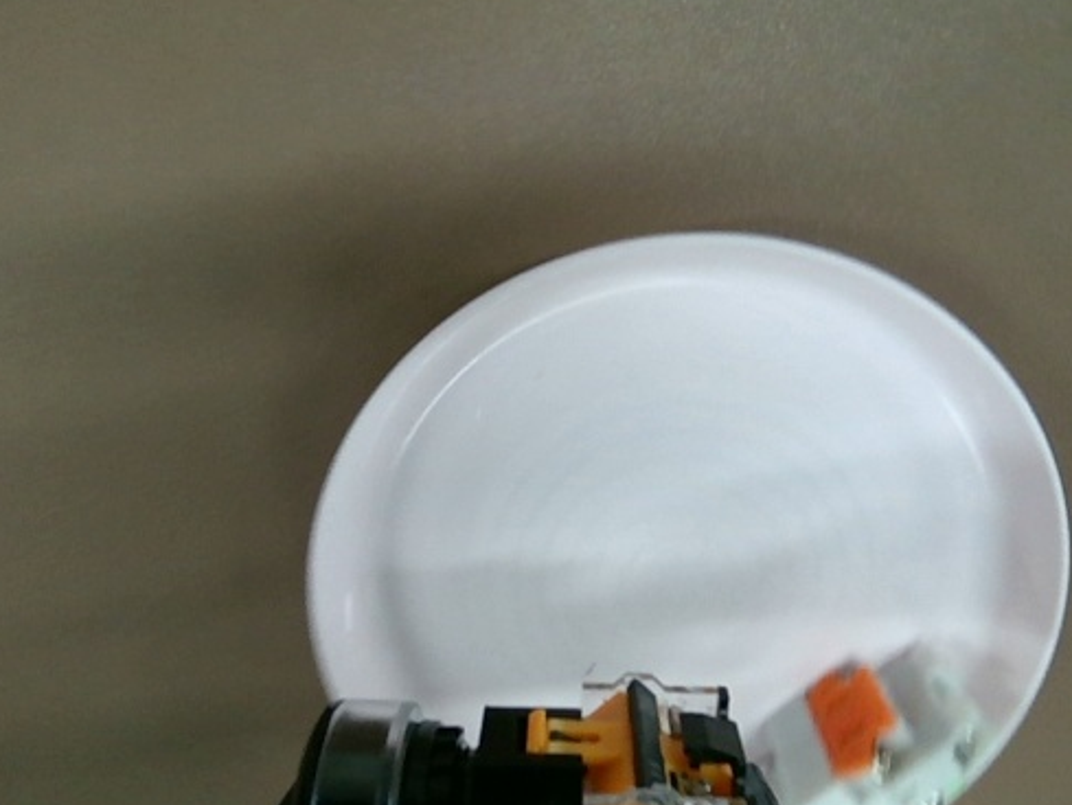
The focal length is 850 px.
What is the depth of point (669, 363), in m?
0.20
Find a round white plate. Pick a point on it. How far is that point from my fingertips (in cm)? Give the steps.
Where the fingertips would meet: pixel (529, 797), depth ≈ 16.4 cm
Round white plate: pixel (704, 457), depth ≈ 20.8 cm
Ahead = object depth - fingertip depth = 20.8 - 16.4 = 4.4 cm
Right of the fingertips ≈ 4.0 cm
Down from the fingertips ≈ -6.7 cm
Straight-line distance = sqrt(ahead^2 + right^2 + down^2) = sqrt(4.4^2 + 4.0^2 + (-6.7)^2) = 9.0 cm
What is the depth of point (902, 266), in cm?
19.4
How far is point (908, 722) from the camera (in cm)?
21.0
